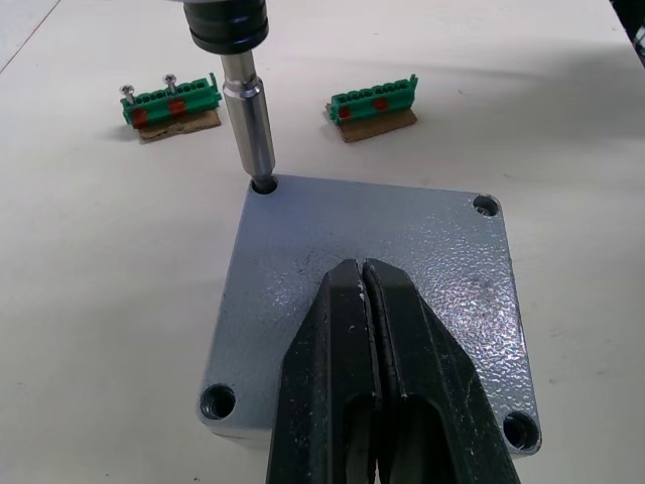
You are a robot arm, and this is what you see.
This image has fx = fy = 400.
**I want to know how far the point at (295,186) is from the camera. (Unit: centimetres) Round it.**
Depth: 12 centimetres.

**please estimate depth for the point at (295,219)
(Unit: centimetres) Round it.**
Depth: 11 centimetres.

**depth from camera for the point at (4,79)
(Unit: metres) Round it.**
Close to 0.24 metres.

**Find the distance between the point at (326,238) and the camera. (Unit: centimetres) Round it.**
11 centimetres or so.

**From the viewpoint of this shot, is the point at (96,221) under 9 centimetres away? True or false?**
false

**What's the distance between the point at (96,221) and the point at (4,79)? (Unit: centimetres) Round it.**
Best guess: 13 centimetres.

